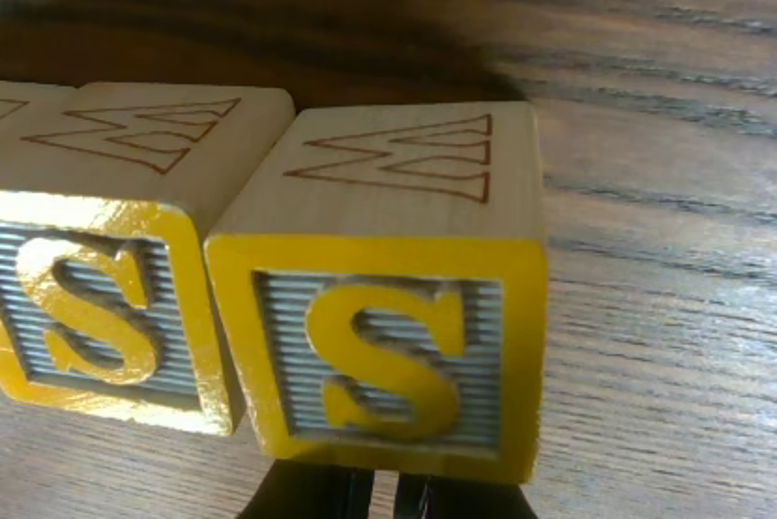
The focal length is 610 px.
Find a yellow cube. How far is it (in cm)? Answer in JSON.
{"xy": [379, 242], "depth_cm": 5.1}
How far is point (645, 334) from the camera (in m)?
0.085
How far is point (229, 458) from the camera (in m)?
0.121
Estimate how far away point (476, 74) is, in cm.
7.2
